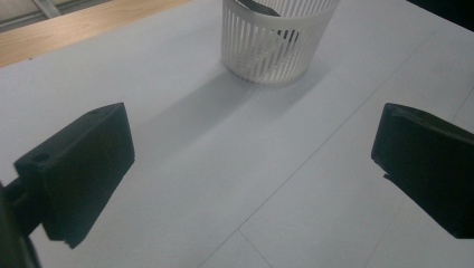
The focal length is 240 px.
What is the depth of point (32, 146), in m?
0.221
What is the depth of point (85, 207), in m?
0.064
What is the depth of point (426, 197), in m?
0.070
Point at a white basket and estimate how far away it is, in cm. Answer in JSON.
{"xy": [271, 42], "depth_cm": 24.2}
